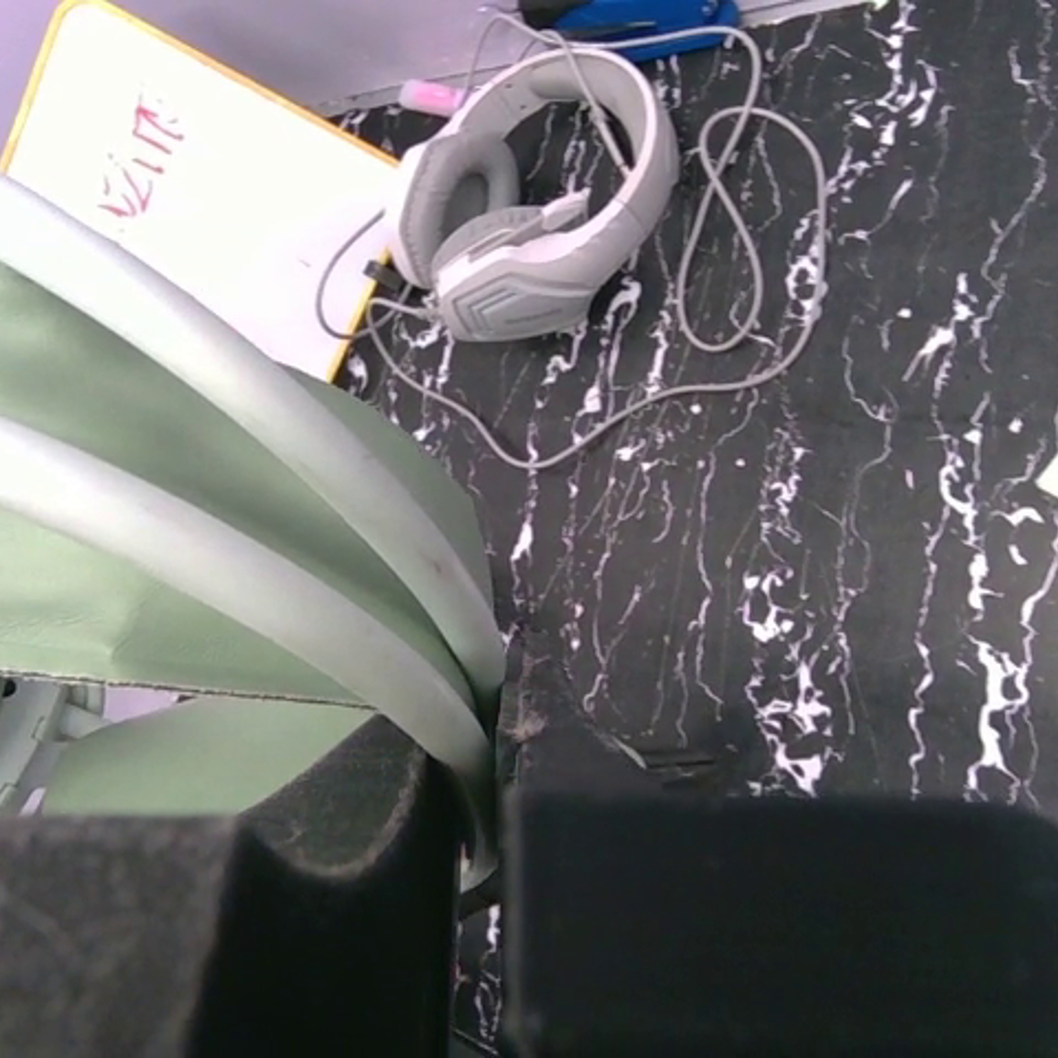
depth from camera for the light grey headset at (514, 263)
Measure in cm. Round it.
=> 60 cm
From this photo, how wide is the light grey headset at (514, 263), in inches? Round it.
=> 7 in
